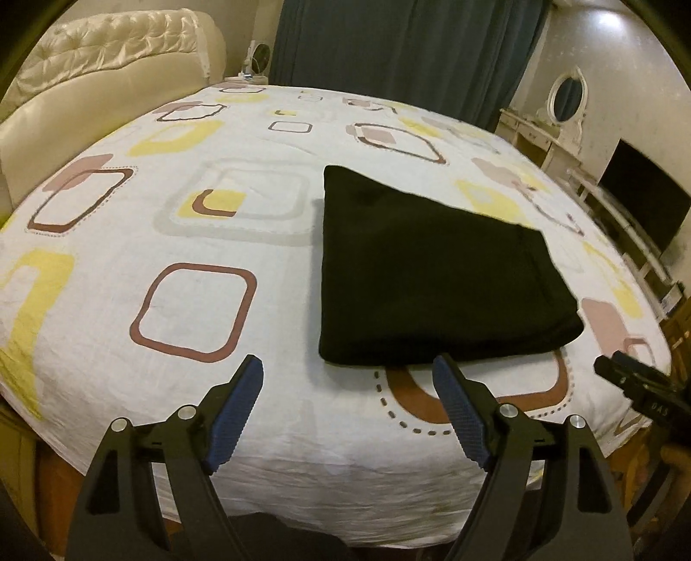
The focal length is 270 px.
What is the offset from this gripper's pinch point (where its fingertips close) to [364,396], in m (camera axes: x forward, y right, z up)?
(0.051, 0.012, -0.045)

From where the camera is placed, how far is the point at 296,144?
19.16 inches

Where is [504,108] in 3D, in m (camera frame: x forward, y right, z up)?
(2.190, 1.859, 2.126)

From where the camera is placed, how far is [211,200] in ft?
1.03

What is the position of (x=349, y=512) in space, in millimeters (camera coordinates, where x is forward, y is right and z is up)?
(138, 1, -161)

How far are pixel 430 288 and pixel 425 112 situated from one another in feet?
4.79

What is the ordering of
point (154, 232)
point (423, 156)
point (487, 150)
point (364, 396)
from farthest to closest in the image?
point (487, 150) > point (423, 156) > point (154, 232) > point (364, 396)

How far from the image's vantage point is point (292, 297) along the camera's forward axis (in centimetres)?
23.2

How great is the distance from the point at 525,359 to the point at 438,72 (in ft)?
10.37

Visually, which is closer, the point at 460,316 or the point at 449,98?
the point at 460,316

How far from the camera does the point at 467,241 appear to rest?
261 millimetres

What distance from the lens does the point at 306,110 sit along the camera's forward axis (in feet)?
2.42

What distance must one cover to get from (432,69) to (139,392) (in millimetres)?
3291

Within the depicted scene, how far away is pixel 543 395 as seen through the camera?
0.20 meters

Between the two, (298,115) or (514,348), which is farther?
(298,115)

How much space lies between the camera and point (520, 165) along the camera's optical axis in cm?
89.7

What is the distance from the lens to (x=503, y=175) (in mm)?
671

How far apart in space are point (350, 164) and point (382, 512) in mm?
504

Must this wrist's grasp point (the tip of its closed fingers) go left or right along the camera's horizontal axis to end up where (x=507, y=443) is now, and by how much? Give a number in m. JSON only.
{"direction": "right", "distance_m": 0.048}

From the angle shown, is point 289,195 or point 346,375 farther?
point 289,195

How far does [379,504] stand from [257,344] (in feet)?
0.51

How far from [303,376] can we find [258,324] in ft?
0.19

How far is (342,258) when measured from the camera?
0.21 meters

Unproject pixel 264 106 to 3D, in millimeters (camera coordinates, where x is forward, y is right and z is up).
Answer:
(738, -296, 638)

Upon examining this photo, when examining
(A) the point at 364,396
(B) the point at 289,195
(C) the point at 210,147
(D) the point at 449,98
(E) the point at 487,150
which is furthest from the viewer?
(D) the point at 449,98

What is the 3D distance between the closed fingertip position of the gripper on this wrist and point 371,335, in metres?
0.04

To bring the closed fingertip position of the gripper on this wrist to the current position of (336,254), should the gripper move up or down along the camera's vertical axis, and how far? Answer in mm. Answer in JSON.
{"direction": "up", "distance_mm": 61}
